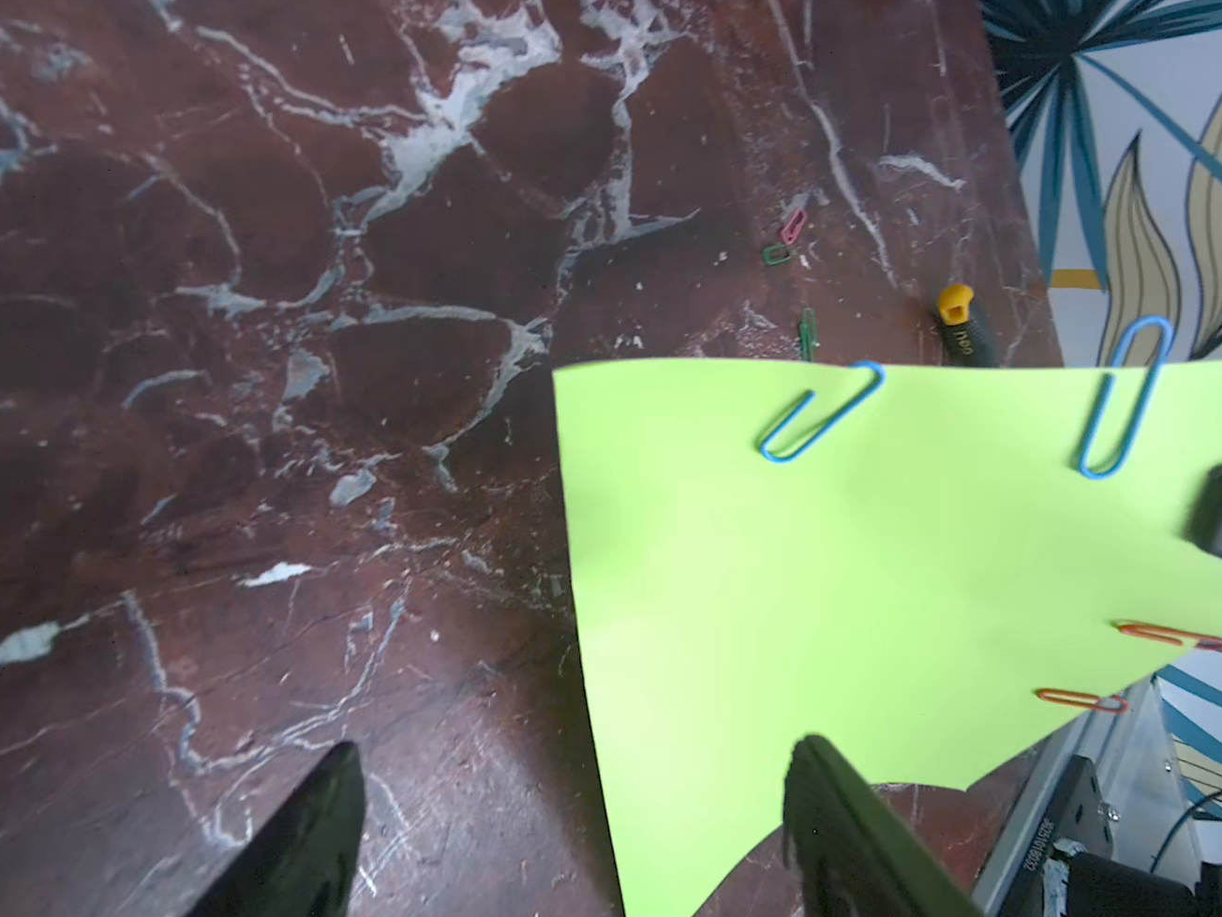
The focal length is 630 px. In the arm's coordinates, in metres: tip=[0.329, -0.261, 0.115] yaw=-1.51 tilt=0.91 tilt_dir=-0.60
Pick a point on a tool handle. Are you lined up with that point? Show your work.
Tool handle: at (959, 325)
Going straight down, the gripper lands at: (355, 665)
Error right in the picture ≈ 0.361 m
Error up in the picture ≈ 0.156 m
Picture right, in the arm's axes = (cos(yaw), sin(yaw)) = (cos(-1.51), sin(-1.51)) = (0.061, -0.998)
Picture up, in the arm's axes = (-sin(yaw), cos(yaw)) = (0.998, 0.061)
Move = error right * picture right + error up * picture up = 0.361 * (0.061, -0.998) + 0.156 * (0.998, 0.061) = (0.178, -0.351) m
Target = tip + move = (0.329, -0.261) + (0.178, -0.351) = (0.507, -0.612) m
Distance to move = sqrt(0.178^2 + (-0.351)^2) = 0.394 m
Lined up (within 0.02 m)? 0.394 >= 0.02, so no
